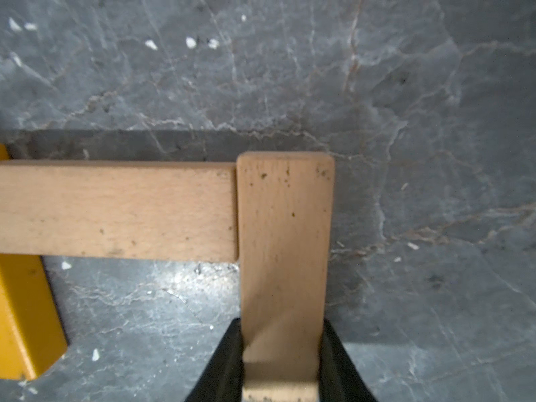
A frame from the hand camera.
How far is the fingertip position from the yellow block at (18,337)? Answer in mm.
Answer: About 107 millimeters from the yellow block at (18,337).
